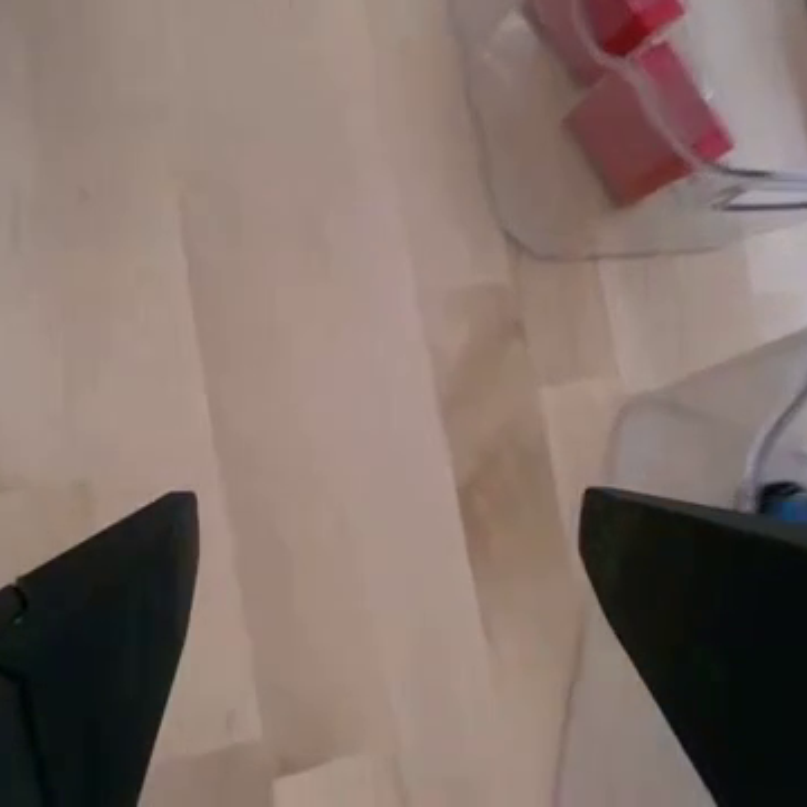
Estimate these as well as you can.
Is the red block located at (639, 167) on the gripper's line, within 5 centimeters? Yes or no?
no
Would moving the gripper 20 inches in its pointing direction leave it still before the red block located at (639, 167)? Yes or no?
no
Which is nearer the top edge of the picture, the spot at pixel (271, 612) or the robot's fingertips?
the robot's fingertips
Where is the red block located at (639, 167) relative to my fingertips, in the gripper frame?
right 12.8 centimeters, up 4.0 centimeters, forward 24.6 centimeters
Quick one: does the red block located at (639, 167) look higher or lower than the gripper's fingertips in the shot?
higher
